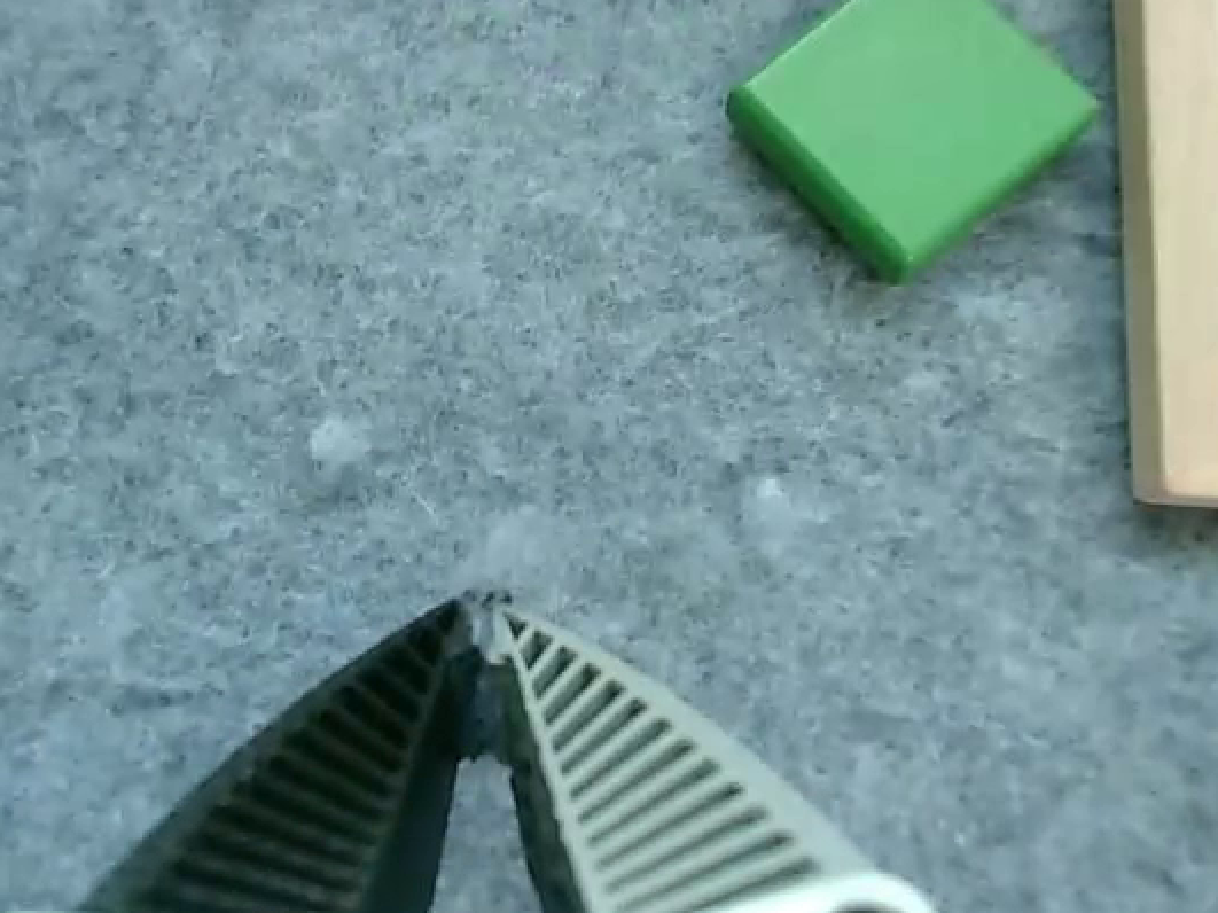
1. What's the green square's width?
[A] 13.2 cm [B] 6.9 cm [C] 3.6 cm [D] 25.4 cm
C
